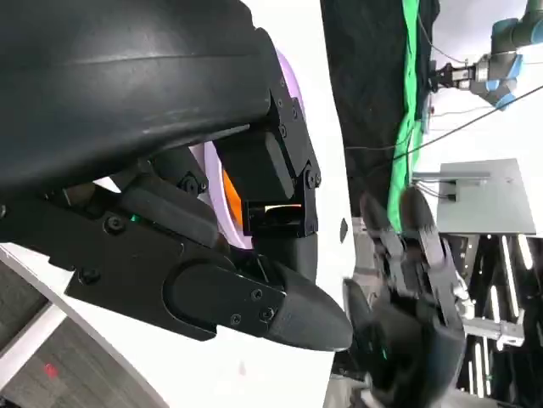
Tell me how far into the scene the surface at (439, 305) sits, measured from the camera. Answer in mm. Answer in a sentence. Looking through the camera, the surface at (439, 305) is about 212 millimetres away.
Which is the closer of the two, the surface at (232, 235) or the surface at (414, 293)? Answer in a sentence. From the camera's viewpoint, the closer of the surface at (232, 235) and the surface at (414, 293) is the surface at (414, 293).
How far do you reckon the surface at (414, 293) is from the surface at (433, 254)? Answer in mm. Answer in a sentence. A string stretched from the surface at (414, 293) to the surface at (433, 254) would measure 31 millimetres.
Find the depth of the surface at (432, 307). Answer in mm. Answer in a sentence. The camera is separated from the surface at (432, 307) by 214 millimetres.
Between the surface at (445, 344) and the surface at (305, 354), which is further from where the shot was taken? Answer in a sentence. Of the surface at (305, 354) and the surface at (445, 344), the one farther from the camera is the surface at (305, 354).
How far from the camera would you say the surface at (433, 254) is? Answer in mm. Tell me briefly. The surface at (433, 254) sits 215 millimetres from the camera.
